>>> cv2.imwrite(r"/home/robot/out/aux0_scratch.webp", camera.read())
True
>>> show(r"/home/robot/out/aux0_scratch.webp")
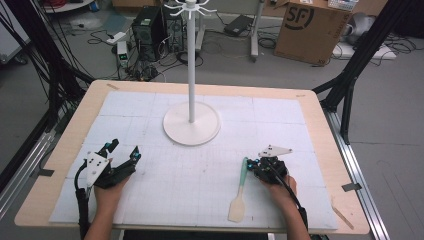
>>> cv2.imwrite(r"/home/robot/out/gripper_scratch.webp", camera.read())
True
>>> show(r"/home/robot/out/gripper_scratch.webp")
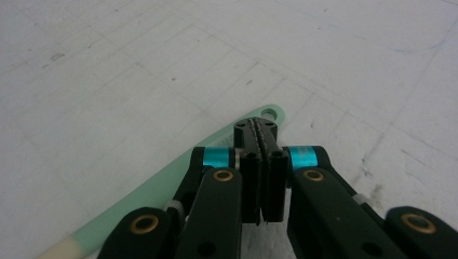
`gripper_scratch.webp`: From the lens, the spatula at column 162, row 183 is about 9.6 centimeters away.
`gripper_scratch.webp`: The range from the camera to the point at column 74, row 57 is 15.3 centimeters.
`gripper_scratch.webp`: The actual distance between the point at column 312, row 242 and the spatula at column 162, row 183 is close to 6.0 centimeters.
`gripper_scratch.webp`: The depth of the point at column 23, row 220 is 10.2 centimeters.
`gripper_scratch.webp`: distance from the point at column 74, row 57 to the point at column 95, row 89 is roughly 3.6 centimeters
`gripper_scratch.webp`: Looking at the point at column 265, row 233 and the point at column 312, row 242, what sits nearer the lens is the point at column 312, row 242.
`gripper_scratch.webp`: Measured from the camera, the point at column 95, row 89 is 13.8 centimeters away.
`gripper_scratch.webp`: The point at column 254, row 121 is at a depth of 9.9 centimeters.
